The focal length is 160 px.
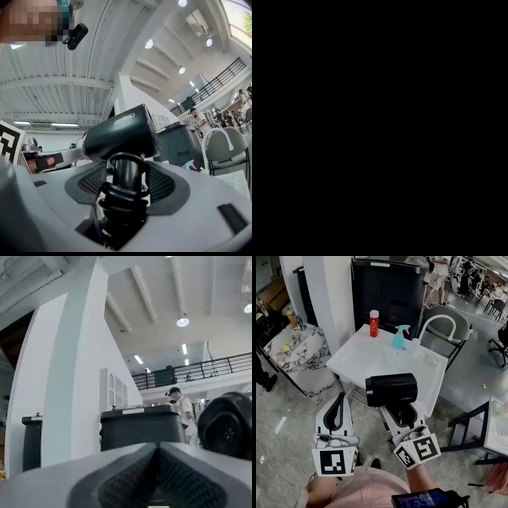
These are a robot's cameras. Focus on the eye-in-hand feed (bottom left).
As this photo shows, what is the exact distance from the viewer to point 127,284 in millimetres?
4648

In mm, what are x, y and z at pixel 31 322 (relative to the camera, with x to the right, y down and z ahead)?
(-1154, -690, 1717)

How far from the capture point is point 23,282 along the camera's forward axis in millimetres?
1630

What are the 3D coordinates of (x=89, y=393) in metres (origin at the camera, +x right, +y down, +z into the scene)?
(-0.207, 0.066, 0.899)

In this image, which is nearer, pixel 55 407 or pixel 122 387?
pixel 55 407

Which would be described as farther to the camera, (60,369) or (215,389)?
(215,389)

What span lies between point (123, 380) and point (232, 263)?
16.045 ft

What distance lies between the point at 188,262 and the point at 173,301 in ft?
5.529

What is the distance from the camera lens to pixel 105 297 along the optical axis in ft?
4.112

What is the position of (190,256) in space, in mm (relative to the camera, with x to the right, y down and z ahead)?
(1732, -3663, 3449)

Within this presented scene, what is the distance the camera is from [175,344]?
6055mm

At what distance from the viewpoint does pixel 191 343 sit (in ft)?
19.500

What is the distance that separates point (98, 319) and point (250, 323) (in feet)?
22.973

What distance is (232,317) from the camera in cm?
538.6

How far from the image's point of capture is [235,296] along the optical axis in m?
4.477

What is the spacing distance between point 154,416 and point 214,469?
85.0 centimetres

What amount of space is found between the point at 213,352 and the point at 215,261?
3370 millimetres

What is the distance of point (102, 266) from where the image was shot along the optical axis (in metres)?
1.252

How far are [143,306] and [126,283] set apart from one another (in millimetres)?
1262

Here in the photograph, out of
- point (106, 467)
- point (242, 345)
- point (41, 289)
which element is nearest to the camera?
point (106, 467)

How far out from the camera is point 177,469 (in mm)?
84

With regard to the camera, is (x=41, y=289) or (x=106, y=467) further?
(x=41, y=289)

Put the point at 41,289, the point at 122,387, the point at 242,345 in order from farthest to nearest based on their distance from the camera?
1. the point at 242,345
2. the point at 122,387
3. the point at 41,289
